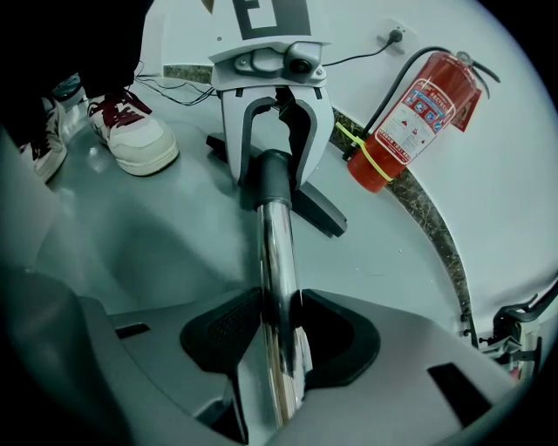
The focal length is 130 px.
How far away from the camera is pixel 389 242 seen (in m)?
0.263

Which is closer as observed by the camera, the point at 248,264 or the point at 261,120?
the point at 248,264

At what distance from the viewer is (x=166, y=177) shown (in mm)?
159

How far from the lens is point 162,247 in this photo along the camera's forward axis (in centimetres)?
12.2

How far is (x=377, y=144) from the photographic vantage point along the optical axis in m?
0.252

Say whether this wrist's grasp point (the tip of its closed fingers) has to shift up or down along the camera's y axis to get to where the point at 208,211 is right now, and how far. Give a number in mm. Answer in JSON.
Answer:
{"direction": "up", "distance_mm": 70}

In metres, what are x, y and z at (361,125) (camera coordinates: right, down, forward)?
(0.257, -0.312, 0.319)

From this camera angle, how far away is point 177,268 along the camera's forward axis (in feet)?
0.394

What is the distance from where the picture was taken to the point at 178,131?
8.24 inches

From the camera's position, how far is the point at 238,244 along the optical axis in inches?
6.14

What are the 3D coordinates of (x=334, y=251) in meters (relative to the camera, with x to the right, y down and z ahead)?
(0.086, 0.043, 0.198)

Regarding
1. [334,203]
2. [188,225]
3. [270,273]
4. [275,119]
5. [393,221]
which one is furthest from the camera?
[275,119]

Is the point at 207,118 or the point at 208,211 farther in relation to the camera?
the point at 207,118

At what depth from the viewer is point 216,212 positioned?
16.4 cm

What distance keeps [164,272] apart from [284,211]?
0.146 m

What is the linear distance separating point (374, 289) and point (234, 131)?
308 millimetres

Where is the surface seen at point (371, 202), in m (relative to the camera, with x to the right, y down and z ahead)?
(0.248, -0.059, 0.311)

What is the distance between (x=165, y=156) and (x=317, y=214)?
24.6 cm

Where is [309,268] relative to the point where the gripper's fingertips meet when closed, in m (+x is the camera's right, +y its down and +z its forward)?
(0.047, 0.008, 0.066)

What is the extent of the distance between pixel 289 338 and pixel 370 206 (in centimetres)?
33.7

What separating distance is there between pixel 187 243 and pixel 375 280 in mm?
302

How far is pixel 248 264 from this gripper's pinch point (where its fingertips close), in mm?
53

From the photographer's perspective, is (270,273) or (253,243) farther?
(253,243)

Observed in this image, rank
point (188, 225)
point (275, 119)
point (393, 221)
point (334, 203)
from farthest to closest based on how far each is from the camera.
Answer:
point (275, 119)
point (393, 221)
point (334, 203)
point (188, 225)

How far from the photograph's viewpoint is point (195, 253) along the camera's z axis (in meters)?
0.134

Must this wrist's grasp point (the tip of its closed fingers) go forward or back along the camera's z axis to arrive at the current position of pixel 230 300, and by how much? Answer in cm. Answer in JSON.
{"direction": "back", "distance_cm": 3.1}

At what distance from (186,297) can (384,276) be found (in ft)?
1.072
